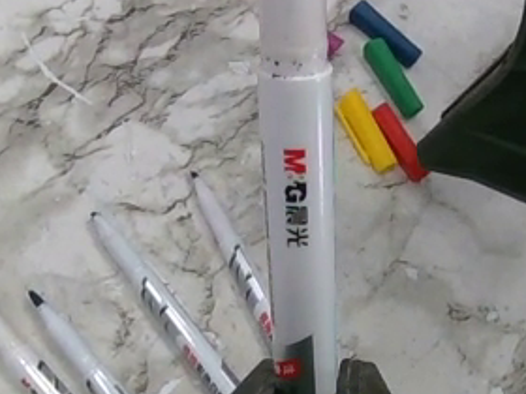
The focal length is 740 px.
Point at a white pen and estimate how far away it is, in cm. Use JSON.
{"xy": [30, 370], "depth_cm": 25.1}
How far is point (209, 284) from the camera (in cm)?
29.5
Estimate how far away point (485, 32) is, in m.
0.42
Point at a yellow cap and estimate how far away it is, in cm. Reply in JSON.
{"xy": [355, 117], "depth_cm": 34.7}
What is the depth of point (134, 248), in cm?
28.5
